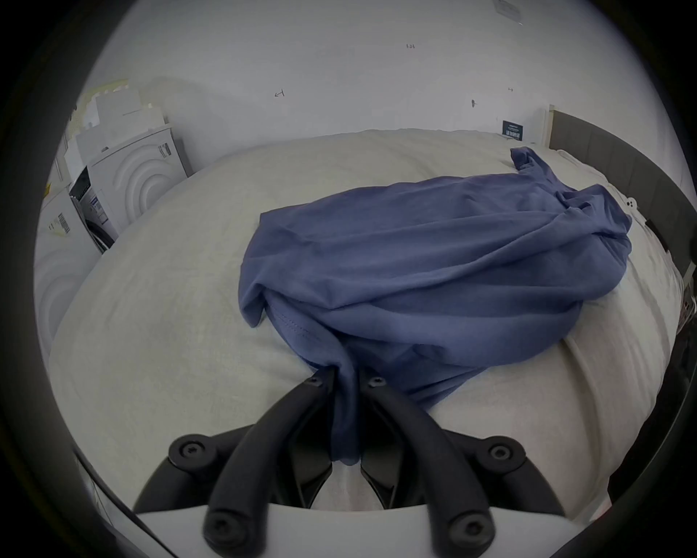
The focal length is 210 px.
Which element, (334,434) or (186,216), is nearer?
(334,434)

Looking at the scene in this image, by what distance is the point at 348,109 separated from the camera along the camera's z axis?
29.95 inches

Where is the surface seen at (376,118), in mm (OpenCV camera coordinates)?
(133, -773, 792)

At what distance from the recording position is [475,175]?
0.246 m

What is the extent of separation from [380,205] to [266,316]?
0.158 metres

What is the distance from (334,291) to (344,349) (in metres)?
0.037

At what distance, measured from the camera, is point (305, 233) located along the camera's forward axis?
185mm

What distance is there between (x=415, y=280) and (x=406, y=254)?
30 mm

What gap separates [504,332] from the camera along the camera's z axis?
96 mm

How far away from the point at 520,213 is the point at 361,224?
7.12 inches

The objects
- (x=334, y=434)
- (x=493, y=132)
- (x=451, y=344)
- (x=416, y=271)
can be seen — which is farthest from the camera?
(x=493, y=132)

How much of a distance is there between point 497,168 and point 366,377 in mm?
453

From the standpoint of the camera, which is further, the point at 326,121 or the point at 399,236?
the point at 326,121

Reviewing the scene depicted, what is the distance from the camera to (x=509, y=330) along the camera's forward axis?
0.314ft

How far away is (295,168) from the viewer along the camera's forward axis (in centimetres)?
35.6

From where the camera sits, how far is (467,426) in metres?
0.078

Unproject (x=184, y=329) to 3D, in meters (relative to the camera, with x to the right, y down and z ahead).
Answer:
(-0.135, 0.041, 0.131)

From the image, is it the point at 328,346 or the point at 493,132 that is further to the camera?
the point at 493,132

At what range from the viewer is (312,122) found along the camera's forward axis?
80.1 centimetres

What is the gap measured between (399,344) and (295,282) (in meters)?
0.078

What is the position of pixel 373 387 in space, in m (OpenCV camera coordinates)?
(0.010, 0.046, 0.081)

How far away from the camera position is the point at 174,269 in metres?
0.188

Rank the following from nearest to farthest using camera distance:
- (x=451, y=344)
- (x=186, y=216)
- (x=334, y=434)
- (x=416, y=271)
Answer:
(x=334, y=434) → (x=451, y=344) → (x=416, y=271) → (x=186, y=216)
